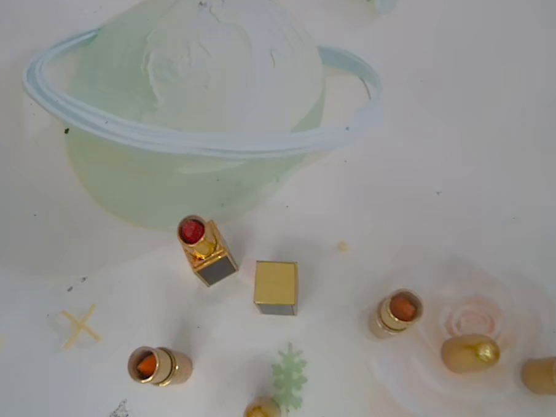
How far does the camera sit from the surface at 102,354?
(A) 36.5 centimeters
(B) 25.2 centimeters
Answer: (B) 25.2 centimeters
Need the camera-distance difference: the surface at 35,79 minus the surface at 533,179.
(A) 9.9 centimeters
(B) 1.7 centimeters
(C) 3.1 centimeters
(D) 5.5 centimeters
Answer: (D) 5.5 centimeters
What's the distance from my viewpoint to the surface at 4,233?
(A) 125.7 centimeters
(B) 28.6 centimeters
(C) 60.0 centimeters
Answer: (B) 28.6 centimeters
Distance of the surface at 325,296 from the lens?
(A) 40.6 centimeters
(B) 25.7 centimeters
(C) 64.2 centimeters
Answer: (B) 25.7 centimeters
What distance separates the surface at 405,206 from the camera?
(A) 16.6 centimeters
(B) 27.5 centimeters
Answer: (B) 27.5 centimeters
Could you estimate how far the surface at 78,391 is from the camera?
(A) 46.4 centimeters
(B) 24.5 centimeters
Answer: (B) 24.5 centimeters
